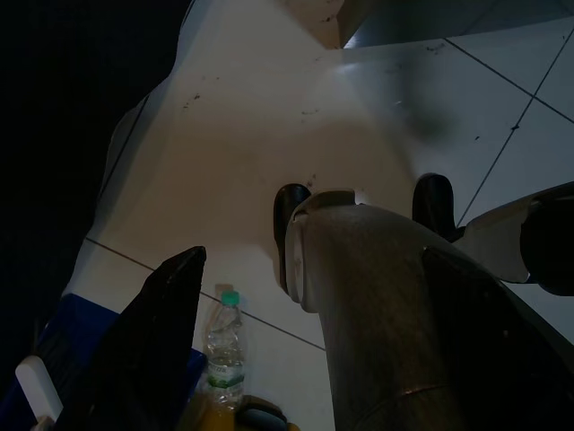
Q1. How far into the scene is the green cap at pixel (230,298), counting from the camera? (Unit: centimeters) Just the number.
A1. 59

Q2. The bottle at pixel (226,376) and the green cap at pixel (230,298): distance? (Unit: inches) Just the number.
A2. 5

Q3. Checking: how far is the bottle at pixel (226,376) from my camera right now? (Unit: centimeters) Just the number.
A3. 57

